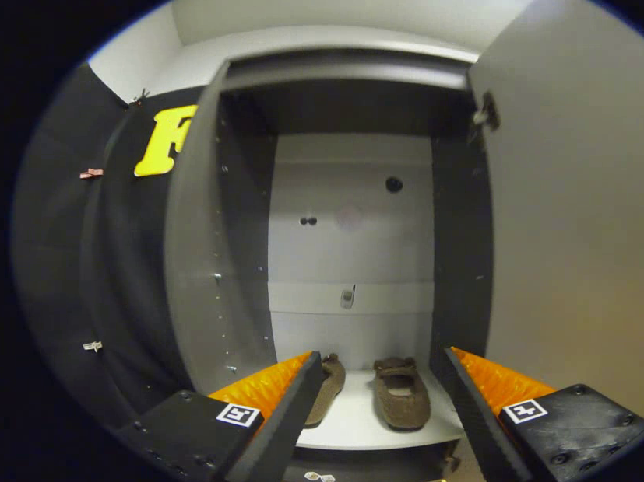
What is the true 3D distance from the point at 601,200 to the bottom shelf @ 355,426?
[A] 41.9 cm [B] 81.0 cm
A

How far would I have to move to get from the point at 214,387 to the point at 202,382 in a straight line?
2.7 cm.

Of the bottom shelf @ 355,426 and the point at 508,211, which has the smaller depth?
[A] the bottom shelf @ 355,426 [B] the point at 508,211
B

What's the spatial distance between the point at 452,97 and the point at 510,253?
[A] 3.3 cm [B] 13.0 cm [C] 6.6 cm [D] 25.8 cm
D

